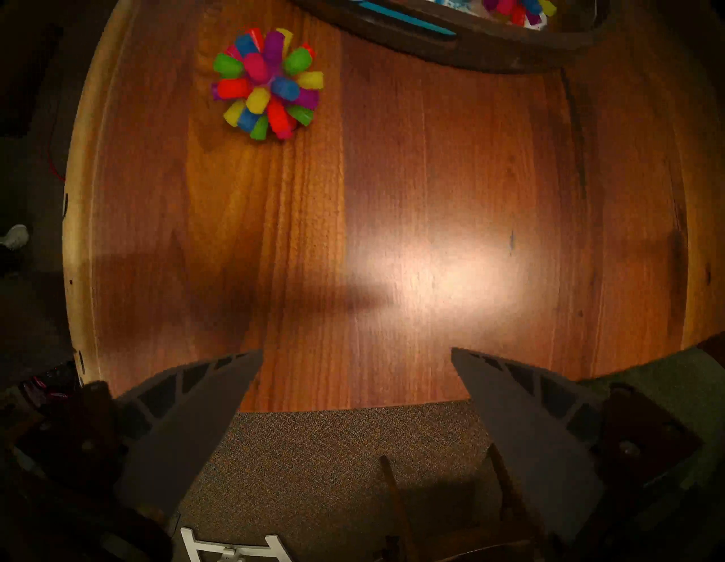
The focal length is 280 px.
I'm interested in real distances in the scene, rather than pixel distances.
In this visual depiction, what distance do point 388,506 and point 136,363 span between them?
49.91 inches

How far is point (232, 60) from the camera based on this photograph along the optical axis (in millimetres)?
148

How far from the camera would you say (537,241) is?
0.740ft

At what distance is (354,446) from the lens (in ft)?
3.36

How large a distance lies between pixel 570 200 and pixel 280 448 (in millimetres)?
1180

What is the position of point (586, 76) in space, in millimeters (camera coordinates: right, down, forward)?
(235, -208, 216)

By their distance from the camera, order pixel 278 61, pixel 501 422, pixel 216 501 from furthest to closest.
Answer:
1. pixel 216 501
2. pixel 278 61
3. pixel 501 422

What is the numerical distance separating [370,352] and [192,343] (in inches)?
5.82

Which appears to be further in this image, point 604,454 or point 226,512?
point 226,512

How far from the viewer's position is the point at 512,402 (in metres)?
0.07

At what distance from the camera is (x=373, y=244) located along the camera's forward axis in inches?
8.60

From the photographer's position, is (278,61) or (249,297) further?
(249,297)

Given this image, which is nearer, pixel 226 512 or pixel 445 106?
pixel 445 106

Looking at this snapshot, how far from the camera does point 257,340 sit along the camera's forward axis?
0.22 metres

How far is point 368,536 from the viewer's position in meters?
1.06

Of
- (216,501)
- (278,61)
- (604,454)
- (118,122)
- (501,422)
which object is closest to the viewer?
(604,454)

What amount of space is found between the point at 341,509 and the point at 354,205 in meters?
1.32

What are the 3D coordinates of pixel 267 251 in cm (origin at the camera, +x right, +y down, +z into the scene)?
(-7.1, -2.2, 21.5)

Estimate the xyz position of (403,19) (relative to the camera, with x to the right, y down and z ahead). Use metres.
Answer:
(0.034, -0.196, 0.177)

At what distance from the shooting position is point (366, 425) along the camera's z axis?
3.348ft

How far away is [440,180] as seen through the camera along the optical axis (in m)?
0.22

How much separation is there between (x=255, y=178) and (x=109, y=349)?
202mm

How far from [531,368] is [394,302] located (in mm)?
146
